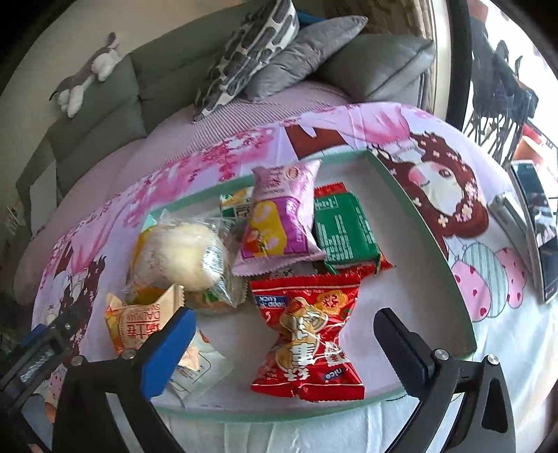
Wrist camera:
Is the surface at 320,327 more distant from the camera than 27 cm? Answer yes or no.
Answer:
no
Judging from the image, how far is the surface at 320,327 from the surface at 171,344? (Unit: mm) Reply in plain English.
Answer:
The distance from the surface at 320,327 to the surface at 171,344 is 81 mm.
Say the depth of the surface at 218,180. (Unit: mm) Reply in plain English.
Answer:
Along the camera's viewing axis, the surface at 218,180 is 297 mm out.
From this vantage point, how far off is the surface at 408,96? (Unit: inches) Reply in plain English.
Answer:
The camera sees the surface at 408,96 at a depth of 15.2 in.
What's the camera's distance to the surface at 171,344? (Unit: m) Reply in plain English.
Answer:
In this image, the depth of the surface at 171,344 is roughly 0.076 m.
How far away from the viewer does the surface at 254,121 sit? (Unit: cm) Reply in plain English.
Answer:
The surface at 254,121 appears at a camera distance of 41.2 cm.
